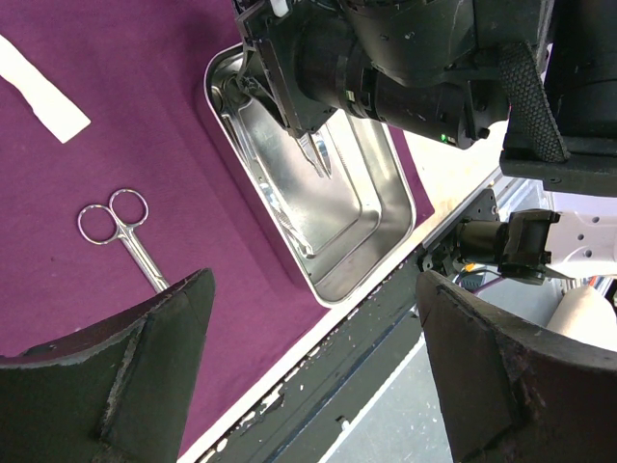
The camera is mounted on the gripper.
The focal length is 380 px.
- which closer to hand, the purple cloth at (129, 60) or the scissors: scissors
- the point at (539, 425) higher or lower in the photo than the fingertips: lower
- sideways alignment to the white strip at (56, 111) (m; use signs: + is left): +0.171
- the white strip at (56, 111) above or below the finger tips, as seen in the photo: above
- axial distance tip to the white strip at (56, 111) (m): 0.135
